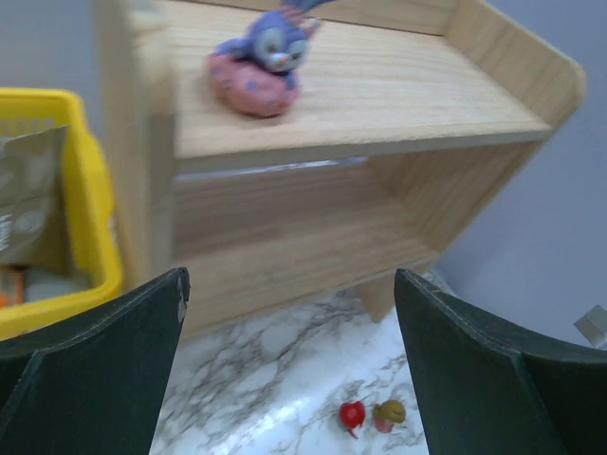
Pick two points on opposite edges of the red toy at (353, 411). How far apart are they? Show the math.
Real size ≈ 3.8 cm
Edge pixels: (346, 428), (357, 402)
Size in pixels = sqrt((357 - 346)^2 + (428 - 402)^2) = 28 px
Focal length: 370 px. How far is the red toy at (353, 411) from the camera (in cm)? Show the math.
Depth = focal length * real size / size in pixels = 370 * 3.8 / 28 = 50.2 cm
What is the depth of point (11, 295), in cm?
39.7
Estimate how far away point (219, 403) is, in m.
0.515
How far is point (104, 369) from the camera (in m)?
0.089
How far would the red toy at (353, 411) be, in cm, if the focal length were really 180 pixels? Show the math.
Depth = focal length * real size / size in pixels = 180 * 3.8 / 28 = 24.4 cm
